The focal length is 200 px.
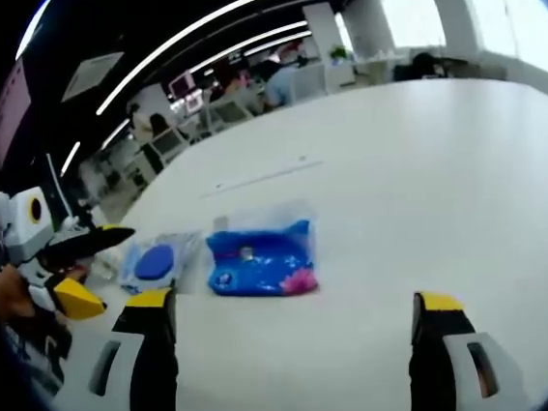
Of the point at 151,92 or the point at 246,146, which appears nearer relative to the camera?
the point at 246,146

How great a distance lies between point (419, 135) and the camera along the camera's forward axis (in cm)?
30.9

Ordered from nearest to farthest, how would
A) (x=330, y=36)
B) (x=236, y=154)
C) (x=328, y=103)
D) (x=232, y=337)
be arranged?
(x=232, y=337) < (x=236, y=154) < (x=328, y=103) < (x=330, y=36)

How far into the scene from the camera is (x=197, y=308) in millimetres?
220

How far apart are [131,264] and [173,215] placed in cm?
15.9

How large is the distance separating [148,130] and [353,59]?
3.34 metres

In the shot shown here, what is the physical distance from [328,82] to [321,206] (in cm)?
197.7

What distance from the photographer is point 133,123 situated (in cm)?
268.4

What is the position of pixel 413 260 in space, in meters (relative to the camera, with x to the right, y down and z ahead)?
(0.134, 0.054, 0.161)

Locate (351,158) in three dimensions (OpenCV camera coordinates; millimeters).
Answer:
(136, -85, 339)

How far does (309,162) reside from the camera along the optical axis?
0.38m

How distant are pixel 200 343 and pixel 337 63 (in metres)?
3.47

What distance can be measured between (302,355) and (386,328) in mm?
74

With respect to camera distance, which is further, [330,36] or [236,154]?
[330,36]

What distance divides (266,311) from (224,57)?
3.51 metres

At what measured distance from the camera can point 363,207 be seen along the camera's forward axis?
242mm

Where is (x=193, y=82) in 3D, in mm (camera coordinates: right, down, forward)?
(-1311, -1926, 2652)

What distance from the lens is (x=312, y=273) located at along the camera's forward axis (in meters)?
0.18

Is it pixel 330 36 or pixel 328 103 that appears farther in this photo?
pixel 330 36

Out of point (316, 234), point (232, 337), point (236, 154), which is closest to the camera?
point (232, 337)

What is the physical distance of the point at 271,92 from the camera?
5.824 feet

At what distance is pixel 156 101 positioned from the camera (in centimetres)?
427.3

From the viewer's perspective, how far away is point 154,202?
23.43 inches
